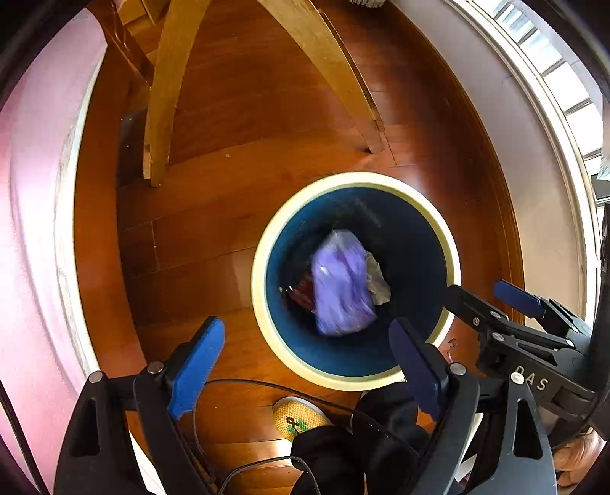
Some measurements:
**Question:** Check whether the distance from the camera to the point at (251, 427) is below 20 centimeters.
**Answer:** No.

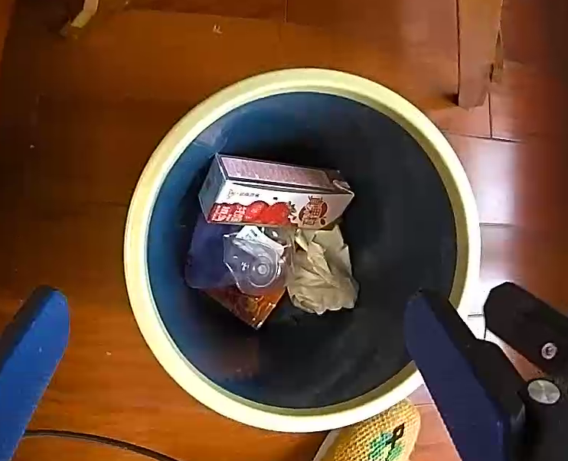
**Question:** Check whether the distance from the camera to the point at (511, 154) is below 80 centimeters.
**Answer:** Yes.

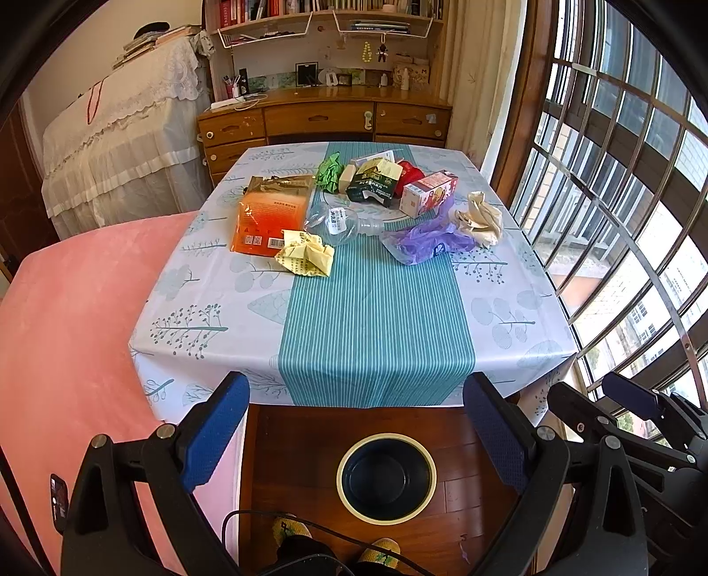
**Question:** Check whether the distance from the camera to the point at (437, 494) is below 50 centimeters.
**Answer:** No.

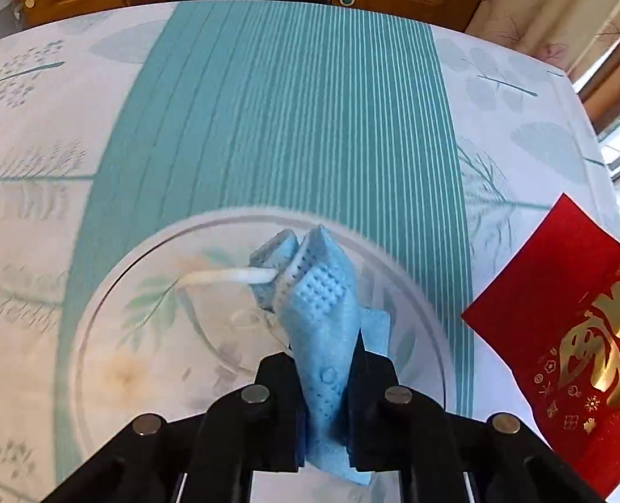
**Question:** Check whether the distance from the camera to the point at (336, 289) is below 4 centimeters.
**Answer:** No.

